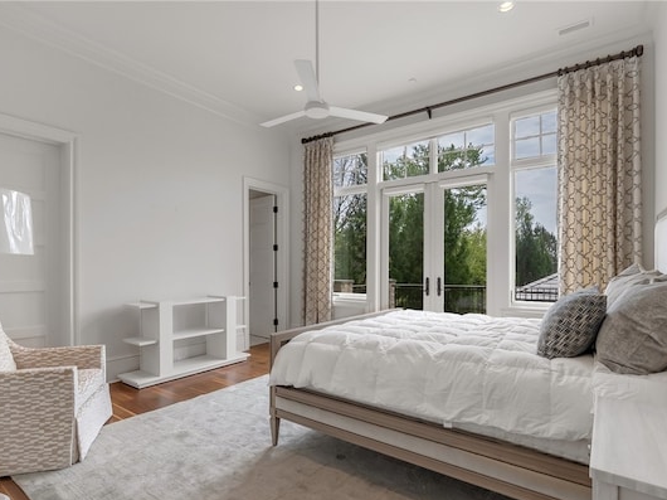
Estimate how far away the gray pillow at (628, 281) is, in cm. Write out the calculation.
Endpoints: (606, 305), (660, 272)
Actual size: about 34.7 cm
Size in pixels = sqrt((660 - 606)^2 + (305 - 272)^2) = 63 px
Focal length: about 390 px
Distance = focal length * actual size / size in pixels = 390 * 34.7 / 63 = 214.8 cm
